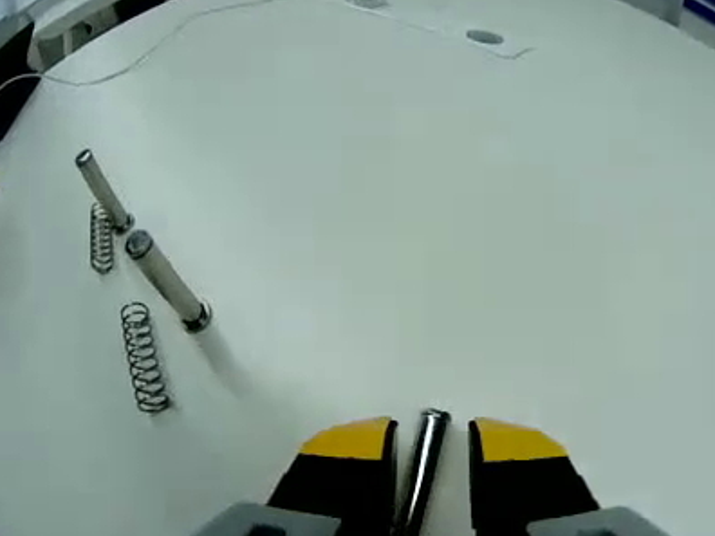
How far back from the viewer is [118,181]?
239 millimetres

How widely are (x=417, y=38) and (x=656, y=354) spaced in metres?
0.352

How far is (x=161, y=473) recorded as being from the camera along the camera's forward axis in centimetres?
13.0

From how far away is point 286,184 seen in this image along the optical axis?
218 mm

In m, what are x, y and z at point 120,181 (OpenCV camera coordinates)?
(-0.180, -0.059, 0.239)

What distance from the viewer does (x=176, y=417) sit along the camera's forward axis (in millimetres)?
145

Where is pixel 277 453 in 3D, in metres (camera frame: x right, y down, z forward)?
(-0.034, 0.072, 0.135)

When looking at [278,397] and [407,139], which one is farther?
[407,139]

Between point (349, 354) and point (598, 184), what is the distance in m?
0.183

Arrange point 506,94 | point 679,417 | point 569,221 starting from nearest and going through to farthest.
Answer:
point 679,417 → point 569,221 → point 506,94

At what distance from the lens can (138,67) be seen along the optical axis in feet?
1.211

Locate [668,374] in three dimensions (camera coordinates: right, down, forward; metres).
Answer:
(0.141, 0.054, 0.129)

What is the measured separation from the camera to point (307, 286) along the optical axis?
177 mm

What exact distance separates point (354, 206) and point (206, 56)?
29.7 cm

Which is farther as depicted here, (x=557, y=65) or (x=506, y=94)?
(x=557, y=65)

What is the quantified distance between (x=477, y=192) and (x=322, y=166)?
9.3 cm

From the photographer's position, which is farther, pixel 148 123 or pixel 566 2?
pixel 566 2

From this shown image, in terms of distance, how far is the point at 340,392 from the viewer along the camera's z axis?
147mm

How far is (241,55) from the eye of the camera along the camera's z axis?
340 mm

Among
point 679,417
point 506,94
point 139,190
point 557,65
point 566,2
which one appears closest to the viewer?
point 679,417

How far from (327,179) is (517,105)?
0.527 ft

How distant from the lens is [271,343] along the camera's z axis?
0.532ft

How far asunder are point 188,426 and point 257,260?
0.286 ft
